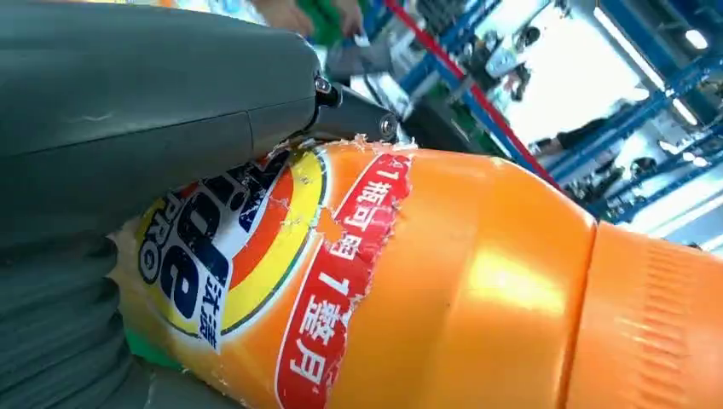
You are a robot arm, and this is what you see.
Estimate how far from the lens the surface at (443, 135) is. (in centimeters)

Roughly 91.1 centimeters

